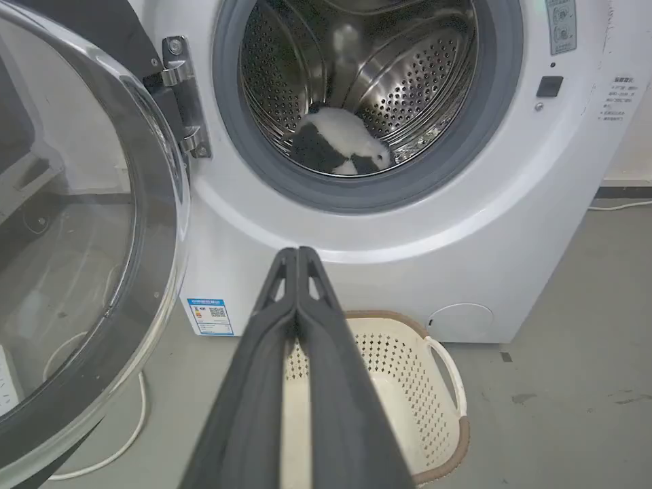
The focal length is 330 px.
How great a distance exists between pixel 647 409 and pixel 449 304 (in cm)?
38.6

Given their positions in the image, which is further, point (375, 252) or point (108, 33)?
point (375, 252)

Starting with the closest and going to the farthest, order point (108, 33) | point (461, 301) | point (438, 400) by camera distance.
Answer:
point (108, 33)
point (438, 400)
point (461, 301)

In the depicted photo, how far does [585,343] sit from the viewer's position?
2.221ft

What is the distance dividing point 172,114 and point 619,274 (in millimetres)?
1016

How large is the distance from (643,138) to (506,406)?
2.929 ft

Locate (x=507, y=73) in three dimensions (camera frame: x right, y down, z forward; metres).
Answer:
(0.196, -0.186, 0.361)

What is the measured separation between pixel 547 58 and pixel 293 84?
485mm

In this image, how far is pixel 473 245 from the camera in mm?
492

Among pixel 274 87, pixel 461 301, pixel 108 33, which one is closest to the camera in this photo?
pixel 108 33

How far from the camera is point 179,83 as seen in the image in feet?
1.178

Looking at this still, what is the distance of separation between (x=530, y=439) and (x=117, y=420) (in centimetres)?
69.7

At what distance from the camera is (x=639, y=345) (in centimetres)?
67.2

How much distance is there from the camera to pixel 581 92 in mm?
367

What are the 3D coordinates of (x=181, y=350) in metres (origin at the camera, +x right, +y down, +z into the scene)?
(-0.299, 0.220, 0.667)

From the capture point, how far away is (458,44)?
552mm

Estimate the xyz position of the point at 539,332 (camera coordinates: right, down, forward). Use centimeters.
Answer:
(43.5, 18.0, 70.2)

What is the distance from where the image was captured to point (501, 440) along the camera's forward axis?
1.788 ft

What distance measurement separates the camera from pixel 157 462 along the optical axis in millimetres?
511

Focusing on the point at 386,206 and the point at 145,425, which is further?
the point at 145,425

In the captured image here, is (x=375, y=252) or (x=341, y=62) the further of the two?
(x=341, y=62)

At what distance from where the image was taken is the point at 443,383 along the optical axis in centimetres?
47.1

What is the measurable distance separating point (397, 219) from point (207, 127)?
289mm
